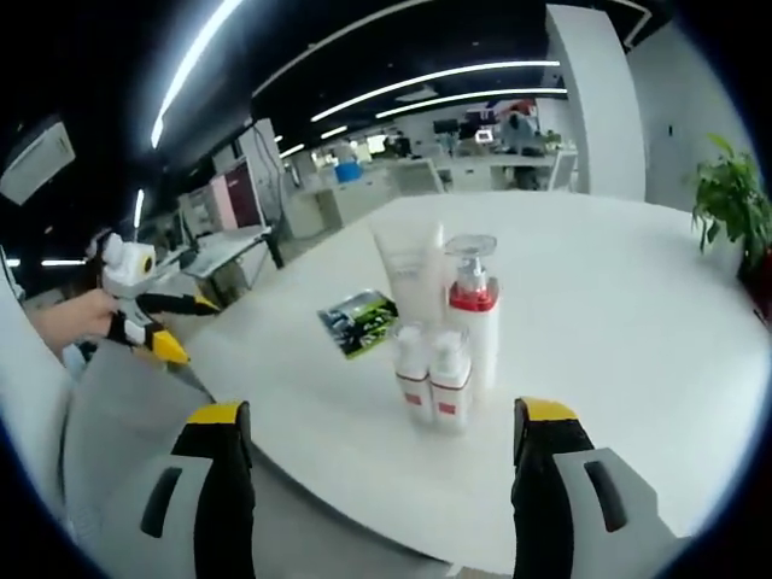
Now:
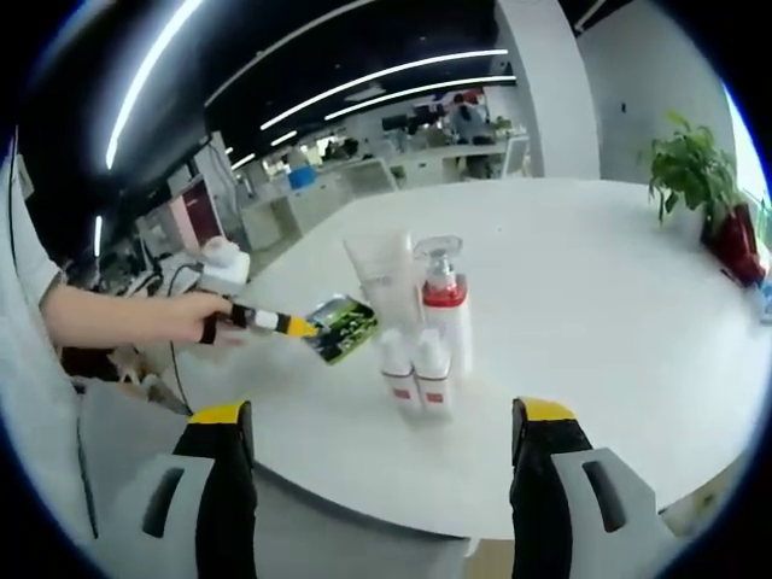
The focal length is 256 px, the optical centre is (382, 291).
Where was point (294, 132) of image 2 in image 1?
[345, 127]
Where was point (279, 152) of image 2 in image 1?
[329, 145]
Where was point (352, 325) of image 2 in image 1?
[377, 320]
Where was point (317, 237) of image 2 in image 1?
[357, 229]
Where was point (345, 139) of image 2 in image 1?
[395, 138]
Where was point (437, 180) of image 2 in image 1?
[483, 187]
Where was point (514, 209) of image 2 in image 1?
[557, 223]
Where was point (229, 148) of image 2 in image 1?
[279, 137]
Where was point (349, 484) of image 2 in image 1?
[341, 483]
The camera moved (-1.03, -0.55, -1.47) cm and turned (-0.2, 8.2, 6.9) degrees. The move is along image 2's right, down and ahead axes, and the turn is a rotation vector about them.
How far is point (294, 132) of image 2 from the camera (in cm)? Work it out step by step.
Same point in image 1: (345, 127)
Lens distortion: too large to triangulate
Depth ≈ 395.7 cm
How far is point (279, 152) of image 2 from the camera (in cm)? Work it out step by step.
Same point in image 1: (329, 145)
Lens distortion: too large to triangulate
Depth ≈ 409.0 cm
